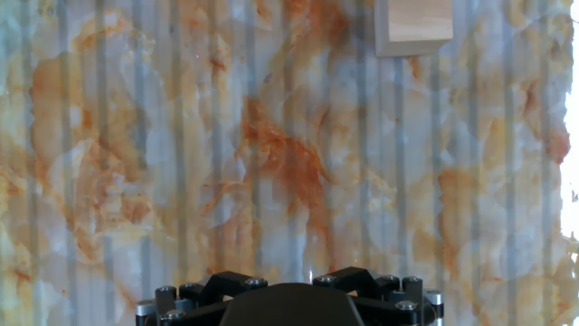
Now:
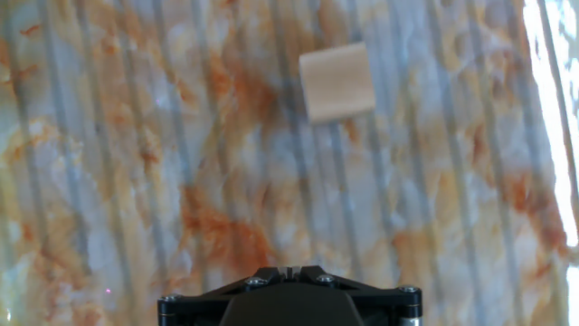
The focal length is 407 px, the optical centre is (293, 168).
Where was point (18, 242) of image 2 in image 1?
[77, 127]
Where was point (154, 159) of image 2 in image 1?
[222, 67]
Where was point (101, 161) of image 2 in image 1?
[171, 61]
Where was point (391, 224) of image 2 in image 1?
[440, 160]
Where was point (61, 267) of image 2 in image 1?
[117, 158]
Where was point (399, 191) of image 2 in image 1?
[451, 131]
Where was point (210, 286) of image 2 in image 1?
[260, 195]
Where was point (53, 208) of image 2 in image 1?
[117, 100]
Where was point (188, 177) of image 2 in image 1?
[252, 89]
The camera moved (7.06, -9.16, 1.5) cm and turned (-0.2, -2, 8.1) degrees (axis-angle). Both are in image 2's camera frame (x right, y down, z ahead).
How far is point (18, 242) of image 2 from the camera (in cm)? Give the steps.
Match in image 1: (77, 127)
Lens distortion: small
Corrected for the turn = (77, 127) rotated by (0.2, 2, -8.1) degrees = (91, 156)
Disparity in y = 156 - 242 = -86 px
Pixels from centre = 156 - 168 = -12 px
Depth = (focal length × move down - pixels from centre × move ahead) / disparity = (407 × (-9.16) - (-12) × 1.5) / (-86) = (-3728.12 - (-18)) / (-86) = -3710.12 / (-86) = 43.1 cm
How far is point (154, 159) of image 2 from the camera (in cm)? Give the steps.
Match in image 1: (222, 67)
Lens distortion: small
Corrected for the turn = (222, 67) rotated by (0.2, 2, -8.1) degrees = (223, 76)
Disparity in y = 76 - 159 = -83 px
Pixels from centre = 76 - 168 = -92 px
Depth = (focal length × move down - pixels from centre × move ahead) / disparity = (407 × (-9.16) - (-92) × 1.5) / (-83) = (-3728.12 - (-138)) / (-83) = -3590.12 / (-83) = 43.3 cm
